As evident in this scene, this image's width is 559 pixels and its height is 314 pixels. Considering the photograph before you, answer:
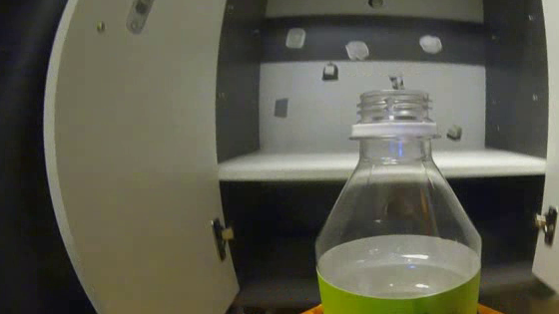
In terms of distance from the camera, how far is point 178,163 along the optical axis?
0.329m

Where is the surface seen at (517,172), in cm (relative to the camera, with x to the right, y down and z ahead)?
(30.6, 2.2, 33.0)

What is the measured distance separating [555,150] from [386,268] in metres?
0.368

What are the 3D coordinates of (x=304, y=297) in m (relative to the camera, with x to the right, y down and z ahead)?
(0.021, 0.215, 0.398)

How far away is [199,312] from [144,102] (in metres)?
0.250

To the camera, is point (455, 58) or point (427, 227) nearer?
point (427, 227)

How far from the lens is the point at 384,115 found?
0.326 ft

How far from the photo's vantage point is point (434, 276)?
0.270ft

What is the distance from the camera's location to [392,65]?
594 mm

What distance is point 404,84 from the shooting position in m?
0.593

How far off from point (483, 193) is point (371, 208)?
57.2 cm

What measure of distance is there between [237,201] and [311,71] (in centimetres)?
33.1

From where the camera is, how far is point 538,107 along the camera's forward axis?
354 mm

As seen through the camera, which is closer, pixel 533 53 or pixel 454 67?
pixel 533 53

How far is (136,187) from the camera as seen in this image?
0.842 feet

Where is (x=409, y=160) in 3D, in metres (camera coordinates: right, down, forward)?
(0.042, 0.001, 0.098)

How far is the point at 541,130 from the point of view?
346mm

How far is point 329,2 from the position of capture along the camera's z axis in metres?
0.608

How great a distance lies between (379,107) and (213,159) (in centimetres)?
33.2

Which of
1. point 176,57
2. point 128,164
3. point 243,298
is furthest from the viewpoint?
point 243,298

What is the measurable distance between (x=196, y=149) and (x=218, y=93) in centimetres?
12.2

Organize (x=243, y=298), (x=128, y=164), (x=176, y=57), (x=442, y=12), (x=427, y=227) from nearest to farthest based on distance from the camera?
(x=427, y=227), (x=128, y=164), (x=176, y=57), (x=243, y=298), (x=442, y=12)

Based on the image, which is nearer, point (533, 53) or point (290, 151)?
point (533, 53)
